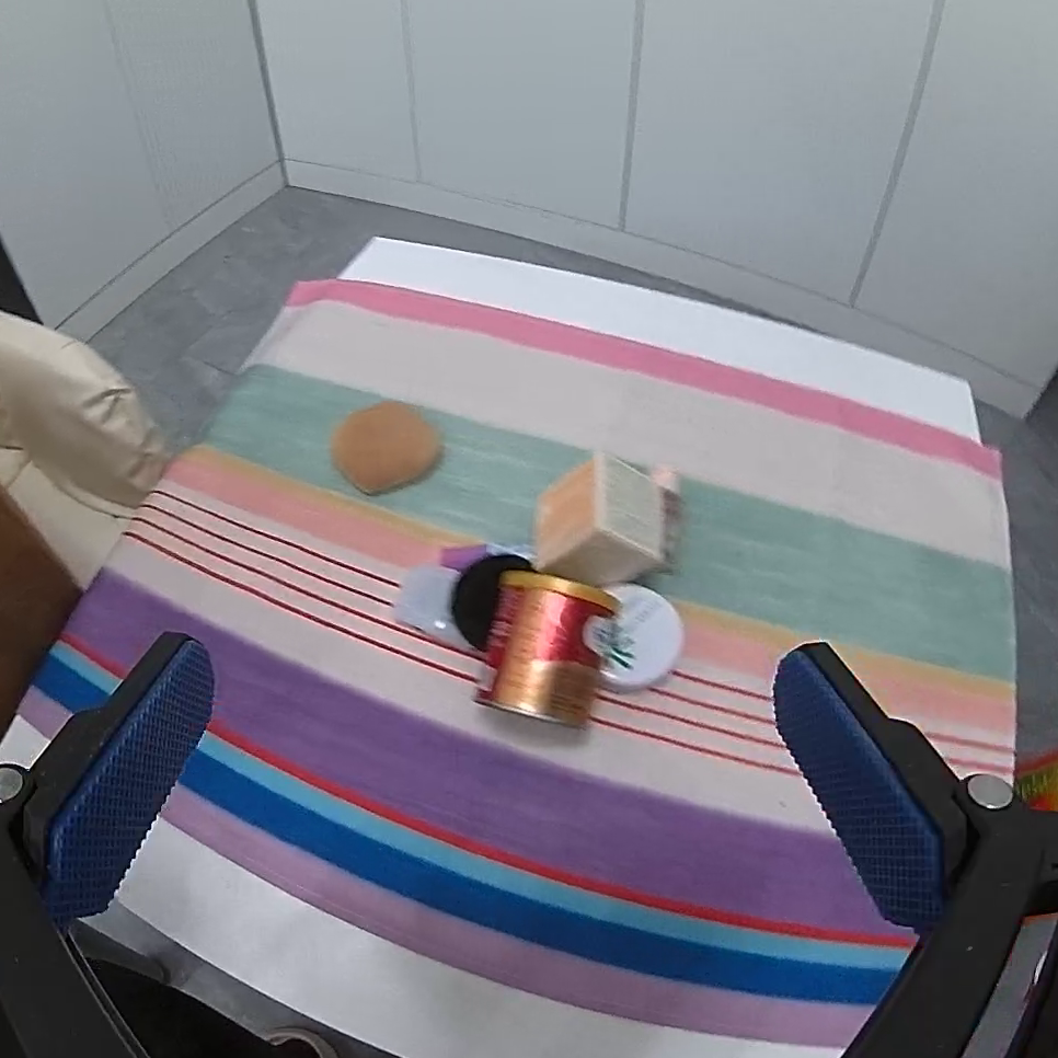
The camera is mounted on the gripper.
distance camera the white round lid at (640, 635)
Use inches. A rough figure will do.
13
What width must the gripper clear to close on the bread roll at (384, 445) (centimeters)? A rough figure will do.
7
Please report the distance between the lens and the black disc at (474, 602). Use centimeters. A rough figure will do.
33
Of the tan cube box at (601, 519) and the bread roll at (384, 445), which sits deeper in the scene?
bread roll
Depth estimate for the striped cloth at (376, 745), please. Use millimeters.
307
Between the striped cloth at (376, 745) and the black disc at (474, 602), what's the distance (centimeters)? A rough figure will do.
9
